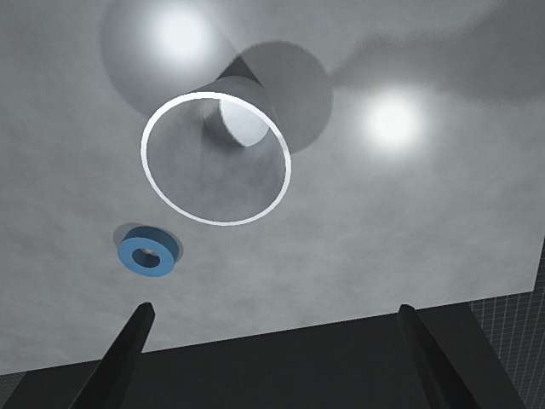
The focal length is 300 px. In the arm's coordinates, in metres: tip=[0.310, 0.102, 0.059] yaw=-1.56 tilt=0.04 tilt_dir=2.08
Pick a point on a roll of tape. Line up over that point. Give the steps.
Roll of tape: at (144, 260)
Where the gripper would land: (282, 151)
Offset right in the picture ≈ -0.163 m
Offset up in the picture ≈ -0.180 m
Picture right, in the arm's axes = (cos(yaw), sin(yaw)) = (cos(-1.56), sin(-1.56)) = (0.011, -1.000)
Picture up, in the arm's axes = (-sin(yaw), cos(yaw)) = (1.000, 0.011)
Move = offset right × picture right + offset up × picture up = -0.163 × (0.011, -1.000) + (-0.180) × (1.000, 0.011) = (-0.182, 0.161) m
New position = tip + move = (0.310, 0.102) + (-0.182, 0.161) = (0.128, 0.263) m
Length of the move = √((-0.182)² + 0.161²) = 0.243 m
Lined up to begin with (within 0.02 m)? 0.243 ≥ 0.02, so no
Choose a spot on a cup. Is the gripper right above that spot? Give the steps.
Cup: at (218, 152)
Where the gripper would land: (282, 151)
Offset right in the picture ≈ -0.056 m
Offset up in the picture ≈ -0.031 m
Picture right, in the arm's axes = (cos(yaw), sin(yaw)) = (cos(-1.56), sin(-1.56)) = (0.011, -1.000)
Picture up, in the arm's axes = (-sin(yaw), cos(yaw)) = (1.000, 0.011)
Move = offset right × picture right + offset up × picture up = -0.056 × (0.011, -1.000) + (-0.031) × (1.000, 0.011) = (-0.032, 0.056) m
New position = tip + move = (0.310, 0.102) + (-0.032, 0.056) = (0.278, 0.158) m
Length of the move = √((-0.032)² + 0.056²) = 0.064 m
Lined up (within 0.02 m)? 0.064 ≥ 0.02, so no
